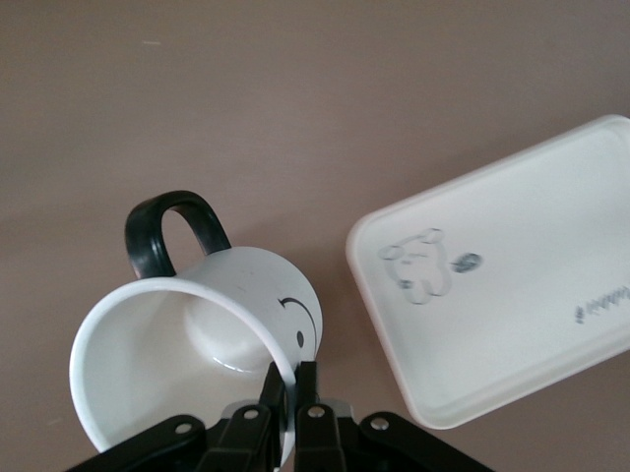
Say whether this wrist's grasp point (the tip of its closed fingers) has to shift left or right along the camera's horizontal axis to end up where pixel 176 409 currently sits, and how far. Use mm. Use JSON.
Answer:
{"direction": "left", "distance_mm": 58}

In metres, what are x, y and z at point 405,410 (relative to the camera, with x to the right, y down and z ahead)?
(0.085, 0.166, 0.369)

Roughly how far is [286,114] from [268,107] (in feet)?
0.058

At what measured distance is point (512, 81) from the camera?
1.183 ft

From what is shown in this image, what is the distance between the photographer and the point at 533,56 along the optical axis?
0.362 m

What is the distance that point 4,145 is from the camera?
0.324m

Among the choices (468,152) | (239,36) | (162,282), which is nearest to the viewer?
(162,282)

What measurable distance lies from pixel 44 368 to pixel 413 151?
38.8 centimetres

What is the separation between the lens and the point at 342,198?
0.353 metres

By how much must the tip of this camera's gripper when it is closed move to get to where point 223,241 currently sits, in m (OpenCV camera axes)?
(-0.035, -0.062, 0.019)

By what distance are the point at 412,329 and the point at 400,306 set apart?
26 millimetres

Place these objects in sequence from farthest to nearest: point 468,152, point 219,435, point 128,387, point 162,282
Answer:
1. point 468,152
2. point 128,387
3. point 162,282
4. point 219,435

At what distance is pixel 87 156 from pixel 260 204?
0.156 m

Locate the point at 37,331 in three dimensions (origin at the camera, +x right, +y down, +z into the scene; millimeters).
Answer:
(-249, 81, 336)

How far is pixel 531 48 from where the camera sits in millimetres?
361

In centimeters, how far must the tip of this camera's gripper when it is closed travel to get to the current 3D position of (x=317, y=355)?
19.9

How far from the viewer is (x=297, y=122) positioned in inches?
13.59

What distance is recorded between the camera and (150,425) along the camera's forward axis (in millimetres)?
169

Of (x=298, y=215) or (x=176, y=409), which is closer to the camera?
(x=176, y=409)

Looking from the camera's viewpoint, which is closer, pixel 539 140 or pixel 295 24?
pixel 295 24

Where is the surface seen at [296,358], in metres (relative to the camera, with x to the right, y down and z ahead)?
(-0.008, 0.046, 0.150)

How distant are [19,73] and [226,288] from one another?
1.077 ft

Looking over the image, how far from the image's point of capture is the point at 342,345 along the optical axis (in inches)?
14.17

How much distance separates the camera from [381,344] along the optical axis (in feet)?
1.192

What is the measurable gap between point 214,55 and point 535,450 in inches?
19.40

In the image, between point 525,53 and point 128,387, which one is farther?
point 525,53

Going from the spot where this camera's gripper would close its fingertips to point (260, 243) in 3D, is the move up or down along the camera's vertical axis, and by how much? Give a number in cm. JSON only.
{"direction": "up", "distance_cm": 5.9}
